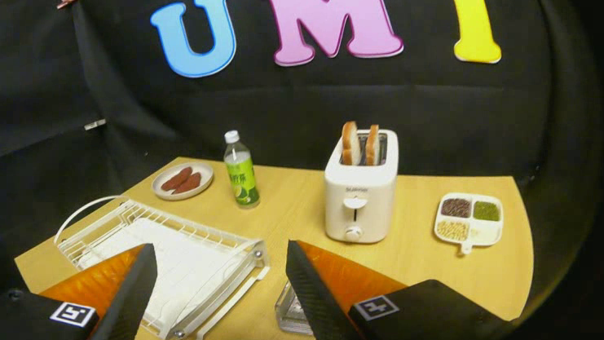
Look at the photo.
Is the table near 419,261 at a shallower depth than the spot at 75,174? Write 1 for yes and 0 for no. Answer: 1
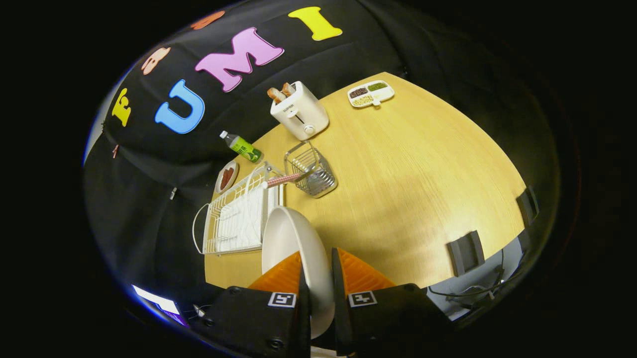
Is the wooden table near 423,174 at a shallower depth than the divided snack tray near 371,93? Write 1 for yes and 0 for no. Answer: 1
